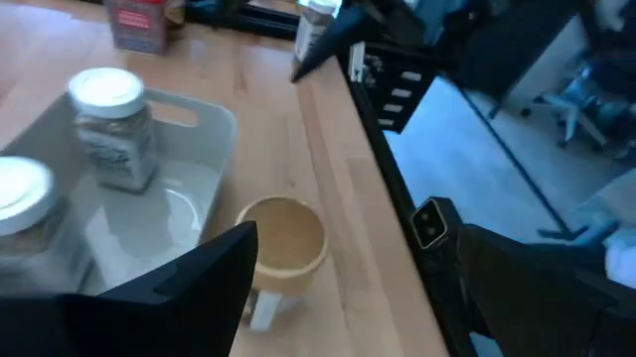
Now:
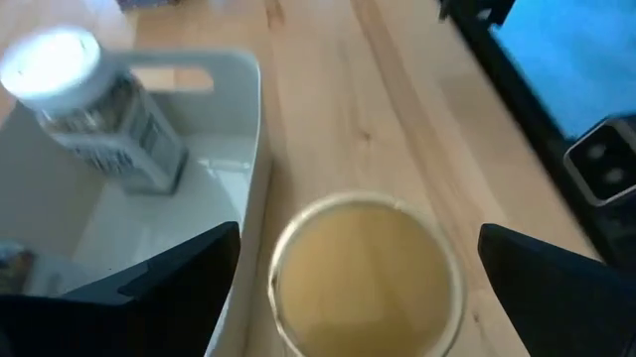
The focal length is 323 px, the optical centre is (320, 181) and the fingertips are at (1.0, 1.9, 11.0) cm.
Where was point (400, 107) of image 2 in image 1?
[318, 171]
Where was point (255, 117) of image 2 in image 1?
[220, 155]
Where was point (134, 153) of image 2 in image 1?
[133, 155]
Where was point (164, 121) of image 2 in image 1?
[153, 141]
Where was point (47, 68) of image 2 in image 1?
[103, 90]
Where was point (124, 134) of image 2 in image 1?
[133, 141]
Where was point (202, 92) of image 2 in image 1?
[187, 128]
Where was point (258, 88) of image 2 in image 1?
[231, 136]
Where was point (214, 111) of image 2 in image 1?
[190, 143]
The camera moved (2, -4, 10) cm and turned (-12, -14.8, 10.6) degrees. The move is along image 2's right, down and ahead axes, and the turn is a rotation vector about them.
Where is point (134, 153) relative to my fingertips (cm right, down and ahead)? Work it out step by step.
Match in image 1: (133, 155)
Lens distortion: small
With the camera's turn undone = (133, 155) rotated by (12, 14.8, -10.6) degrees = (221, 117)
Shift in x = 221 − 134 = 87 px
Pixels from centre = 221 − 320 = -99 px
Depth = (focal length × move right − pixels from centre × move ahead) ÷ shift = (323 × 2 − (-99) × 10) ÷ 87 = (646 − (-990)) ÷ 87 = 1636 ÷ 87 = 18.8 cm
Right of the camera = (x − centre x) × depth ÷ focal length = (134 − 320) × 18.8 ÷ 323 = -10.8 cm
Down from the camera = (y − centre y) × depth ÷ focal length = (153 − 181) × 18.8 ÷ 323 = -1.6 cm
Offset = (right, down, depth) − fingertips = (-10.8, -1.6, 18.8) − (1.0, 1.9, 11.0) = (-11.8, -3.5, 7.8) cm
Would the fingertips close on that exact spot? no
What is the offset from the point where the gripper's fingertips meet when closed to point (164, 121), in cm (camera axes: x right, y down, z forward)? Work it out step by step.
Match in image 1: (153, 141)
Lens distortion: small
With the camera's turn undone = (153, 141) rotated by (12, 14.8, -10.6) degrees = (234, 100)
Shift in x = 234 − 164 = 70 px
Pixels from centre = 234 − 320 = -86 px
Depth = (focal length × move right − pixels from centre × move ahead) ÷ shift = (323 × 2 − (-86) × 10) ÷ 70 = (646 − (-860)) ÷ 70 = 1506 ÷ 70 = 21.5 cm
Right of the camera ≈ -10.6 cm
Down from the camera ≈ -4.1 cm
Offset = (right, down, depth) − fingertips = (-10.6, -4.1, 21.5) − (1.0, 1.9, 11.0) = (-11.6, -6.0, 10.5) cm
Would the fingertips close on that exact spot? no
